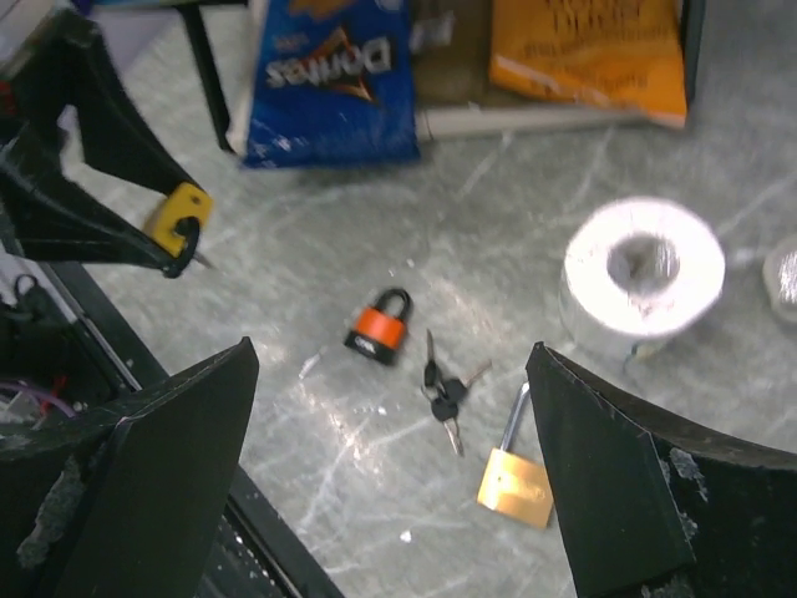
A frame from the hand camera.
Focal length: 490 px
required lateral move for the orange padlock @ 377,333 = left
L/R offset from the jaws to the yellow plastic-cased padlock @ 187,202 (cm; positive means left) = +13.2
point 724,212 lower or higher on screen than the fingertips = higher
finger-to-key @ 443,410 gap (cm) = 29.3
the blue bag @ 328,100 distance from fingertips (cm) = 40.2
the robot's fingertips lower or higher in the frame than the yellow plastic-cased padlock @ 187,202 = lower
